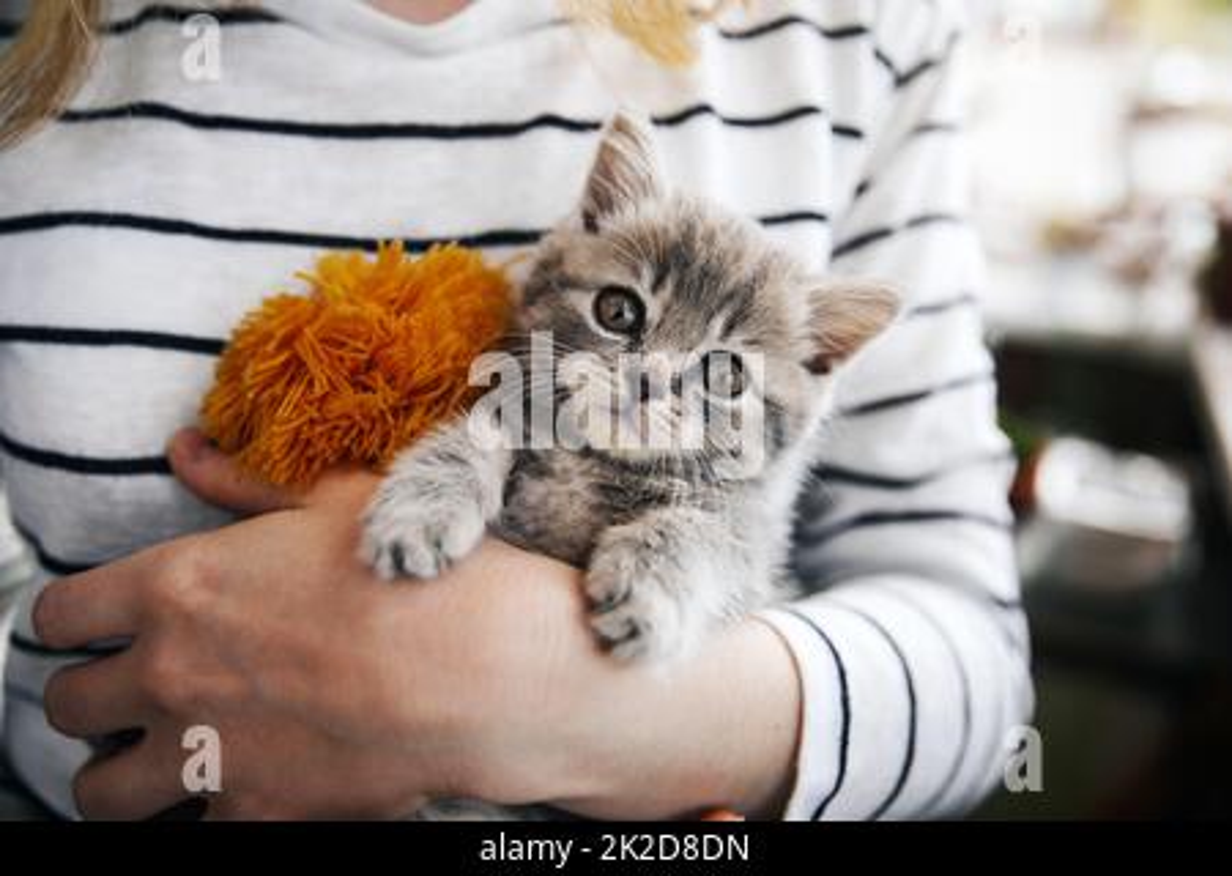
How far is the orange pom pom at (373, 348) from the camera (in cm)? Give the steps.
Endpoints: (225, 453), (488, 259)
True size ≈ 7.3 cm
Size in the image = √((488 - 225)² + (453 - 259)²) = 327 px
Focal length ≈ 1530 px
Distance from the camera = focal length × true size / size in the image = 1530 × 7.3 / 327 = 34.2 cm
